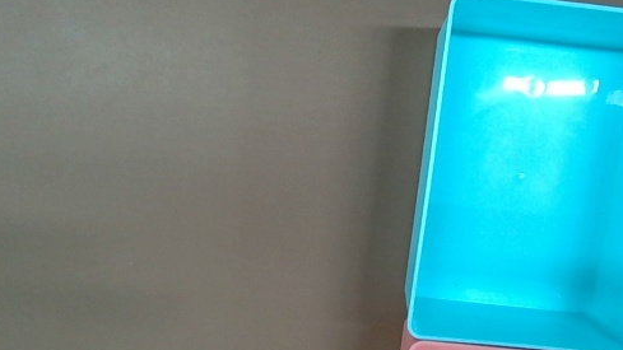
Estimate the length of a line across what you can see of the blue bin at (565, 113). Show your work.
Real size ≈ 32.5 cm
Edges: (537, 348), (582, 3)
Apparent size = √((582 − 537)² + (348 − 3)²) = 348 px
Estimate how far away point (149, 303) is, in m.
0.57
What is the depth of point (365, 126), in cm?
54.1
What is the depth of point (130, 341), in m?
0.58
